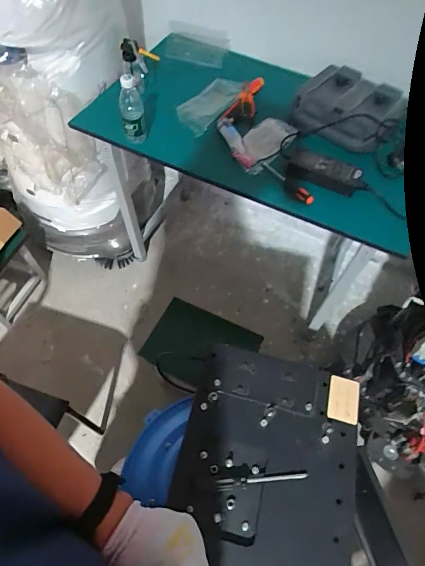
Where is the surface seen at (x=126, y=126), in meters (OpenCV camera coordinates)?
(-0.234, -0.426, 0.998)

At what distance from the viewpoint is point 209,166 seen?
99.5 cm

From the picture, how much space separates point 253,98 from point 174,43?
1.174 feet

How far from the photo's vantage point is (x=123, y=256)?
168.5cm

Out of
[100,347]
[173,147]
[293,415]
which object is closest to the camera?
[293,415]

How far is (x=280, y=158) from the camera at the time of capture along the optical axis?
1.020 m

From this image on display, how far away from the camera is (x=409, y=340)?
1048 mm

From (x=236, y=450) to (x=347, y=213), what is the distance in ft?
2.324

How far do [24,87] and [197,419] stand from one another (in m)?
1.165

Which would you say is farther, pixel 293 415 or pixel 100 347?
pixel 100 347

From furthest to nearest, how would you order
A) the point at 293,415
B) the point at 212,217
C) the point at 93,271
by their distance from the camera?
the point at 212,217 > the point at 93,271 > the point at 293,415

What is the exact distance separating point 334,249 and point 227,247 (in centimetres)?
51.7

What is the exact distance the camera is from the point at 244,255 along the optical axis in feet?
5.924

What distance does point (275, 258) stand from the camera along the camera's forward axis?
5.839 feet

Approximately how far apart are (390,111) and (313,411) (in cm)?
93.7

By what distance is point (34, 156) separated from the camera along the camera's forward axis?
124.5 cm

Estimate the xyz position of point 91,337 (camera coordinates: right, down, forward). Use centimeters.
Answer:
(-49.8, 22.5, 151.6)

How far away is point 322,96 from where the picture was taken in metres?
1.069

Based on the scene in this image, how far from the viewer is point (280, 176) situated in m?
0.981

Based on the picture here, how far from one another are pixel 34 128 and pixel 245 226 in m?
1.028

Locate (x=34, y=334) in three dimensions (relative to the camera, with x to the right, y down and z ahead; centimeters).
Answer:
(-74.2, 21.8, 153.7)

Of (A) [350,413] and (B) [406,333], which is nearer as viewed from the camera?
(A) [350,413]

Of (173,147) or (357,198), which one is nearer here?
(357,198)
